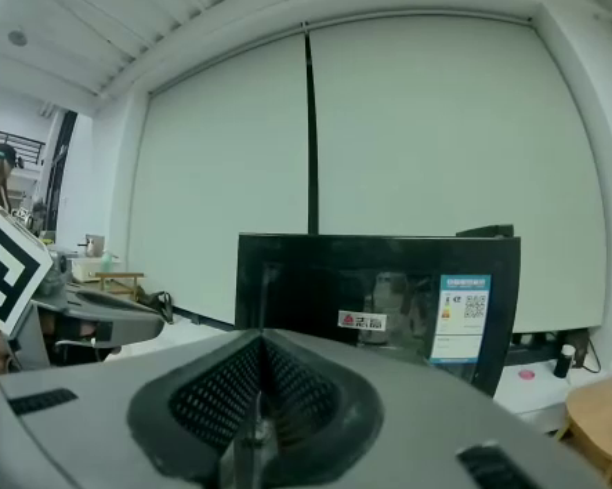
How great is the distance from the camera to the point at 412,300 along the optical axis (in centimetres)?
23.5

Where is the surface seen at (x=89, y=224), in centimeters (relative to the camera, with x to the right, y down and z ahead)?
(-213.3, -14.5, 139.9)

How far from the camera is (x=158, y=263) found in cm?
138.2

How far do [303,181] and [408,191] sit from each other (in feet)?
1.737

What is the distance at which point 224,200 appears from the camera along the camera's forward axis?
1206 millimetres

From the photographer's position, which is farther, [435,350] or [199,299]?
[199,299]

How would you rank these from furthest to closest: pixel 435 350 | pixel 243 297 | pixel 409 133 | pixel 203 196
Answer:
pixel 203 196, pixel 409 133, pixel 243 297, pixel 435 350

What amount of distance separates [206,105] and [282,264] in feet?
5.098

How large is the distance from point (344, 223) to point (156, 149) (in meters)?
1.602

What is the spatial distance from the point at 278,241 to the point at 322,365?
20.4cm

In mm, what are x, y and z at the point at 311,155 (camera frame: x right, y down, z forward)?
(40, -477, 1069)

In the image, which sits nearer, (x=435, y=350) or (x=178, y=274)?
(x=435, y=350)

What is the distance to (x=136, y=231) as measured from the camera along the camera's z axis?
144.2 centimetres

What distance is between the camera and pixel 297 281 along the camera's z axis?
0.265m

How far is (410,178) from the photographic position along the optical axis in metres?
0.955

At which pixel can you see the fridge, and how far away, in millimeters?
(377, 278), 244 millimeters

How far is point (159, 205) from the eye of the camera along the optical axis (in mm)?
1353

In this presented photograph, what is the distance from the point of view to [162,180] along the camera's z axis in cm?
134.0
